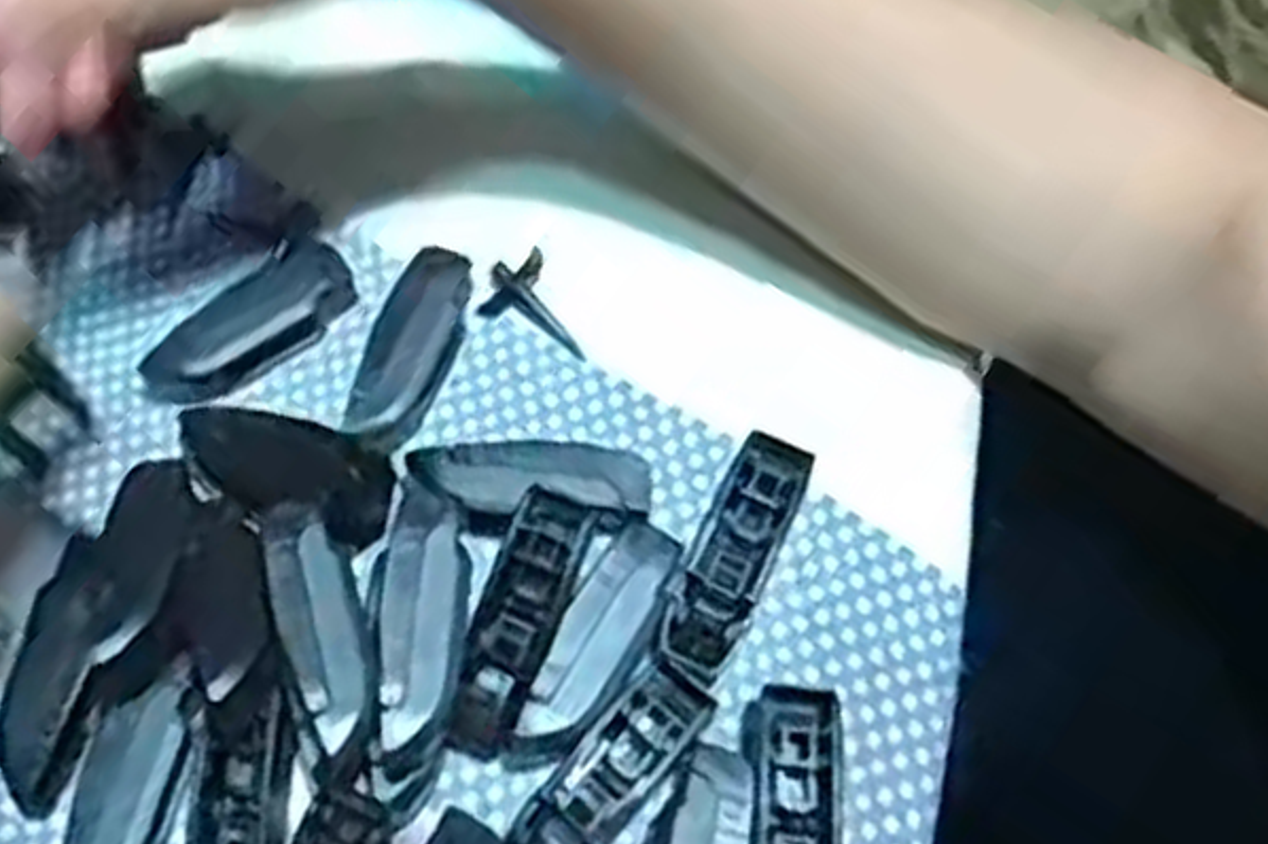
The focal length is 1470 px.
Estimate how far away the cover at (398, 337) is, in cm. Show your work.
Endpoints: (451, 251), (369, 448)
Physical size ≈ 5.1 cm
Size in the image = √((451 - 369)² + (448 - 251)²) = 213 px
Depth = focal length · physical size / size in the image = 1470 · 5.1 / 213 = 35.2 cm
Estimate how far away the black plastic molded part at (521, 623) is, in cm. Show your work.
Endpoints: (564, 498), (461, 752)
Physical size ≈ 5.9 cm
Size in the image = √((564 - 461)² + (752 - 498)²) = 274 px
Depth = focal length · physical size / size in the image = 1470 · 5.9 / 274 = 31.7 cm
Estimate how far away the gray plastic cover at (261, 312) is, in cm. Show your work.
Endpoints: (150, 397), (344, 262)
Physical size ≈ 5.9 cm
Size in the image = √((344 - 150)² + (397 - 262)²) = 236 px
Depth = focal length · physical size / size in the image = 1470 · 5.9 / 236 = 36.8 cm
